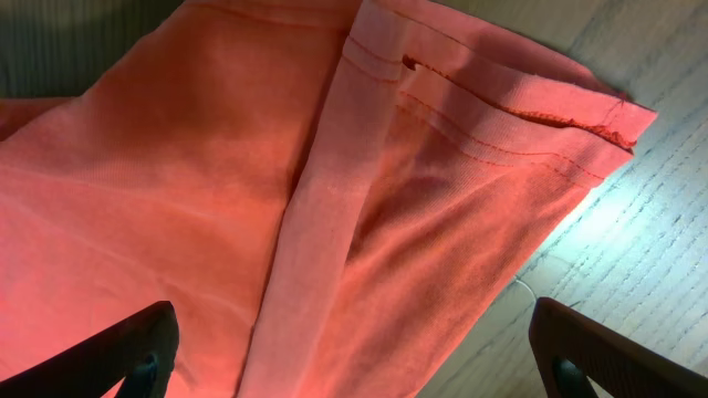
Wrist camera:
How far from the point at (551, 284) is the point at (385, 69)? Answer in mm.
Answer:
~128 millimetres
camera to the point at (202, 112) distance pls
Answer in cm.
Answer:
~14 centimetres
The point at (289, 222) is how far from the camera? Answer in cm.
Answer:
~17 centimetres
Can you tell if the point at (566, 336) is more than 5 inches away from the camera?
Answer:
no
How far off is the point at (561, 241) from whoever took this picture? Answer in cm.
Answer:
~16 centimetres
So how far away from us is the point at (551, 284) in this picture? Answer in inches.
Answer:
~7 inches
